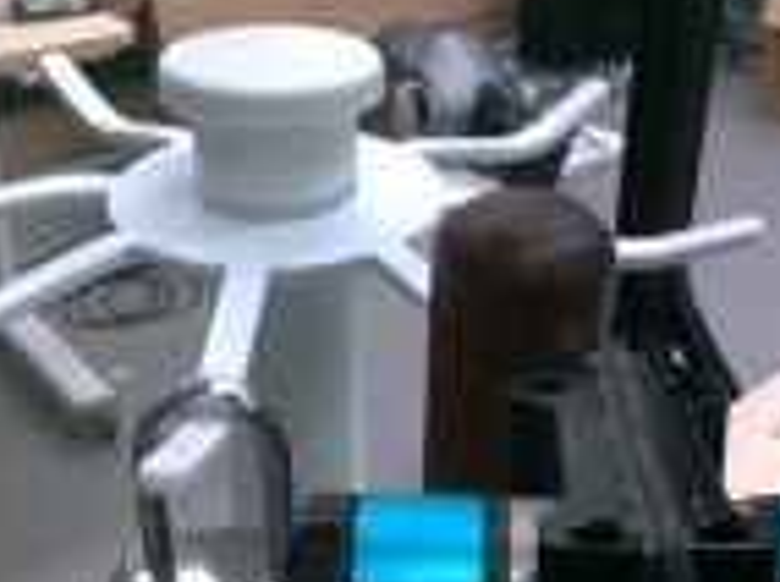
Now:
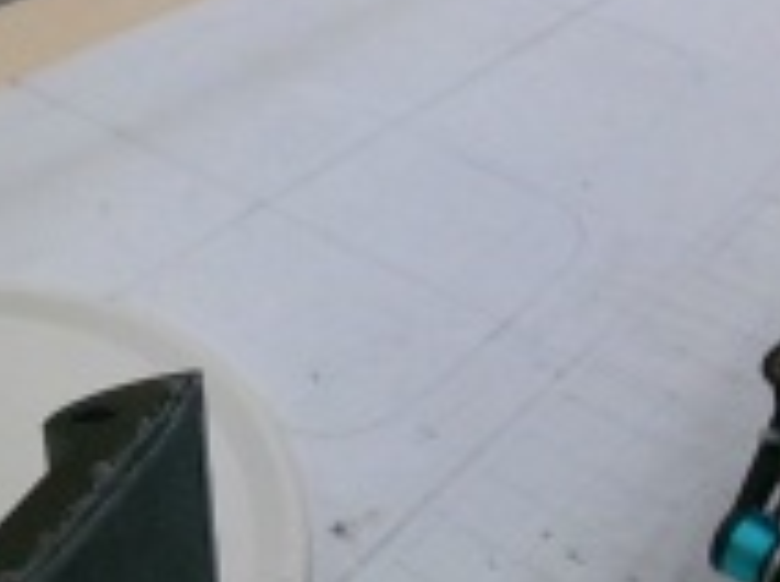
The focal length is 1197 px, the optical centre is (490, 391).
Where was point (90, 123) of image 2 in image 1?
out of view
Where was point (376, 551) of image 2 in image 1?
out of view
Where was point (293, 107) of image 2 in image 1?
out of view
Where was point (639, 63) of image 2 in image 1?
out of view
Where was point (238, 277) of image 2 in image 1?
out of view
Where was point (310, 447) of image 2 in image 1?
out of view
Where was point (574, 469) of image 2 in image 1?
out of view
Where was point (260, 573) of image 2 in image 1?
out of view
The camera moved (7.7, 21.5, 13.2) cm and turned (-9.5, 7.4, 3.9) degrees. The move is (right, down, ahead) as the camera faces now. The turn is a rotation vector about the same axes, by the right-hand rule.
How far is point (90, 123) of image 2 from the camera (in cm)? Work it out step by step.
Match in image 1: out of view, so can't triangulate
Estimated depth ≈ 43.7 cm
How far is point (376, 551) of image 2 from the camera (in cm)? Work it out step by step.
Match in image 1: out of view, so can't triangulate
Estimated depth ≈ 29.8 cm
